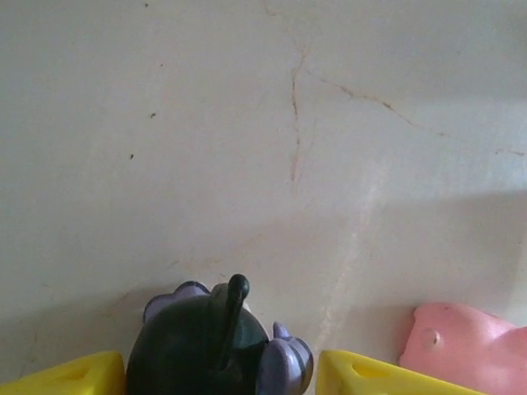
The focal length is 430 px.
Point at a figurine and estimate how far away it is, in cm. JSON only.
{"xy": [212, 385], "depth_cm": 7.8}
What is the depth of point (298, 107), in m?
0.14
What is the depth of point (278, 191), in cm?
13.5
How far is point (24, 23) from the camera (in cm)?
12.0
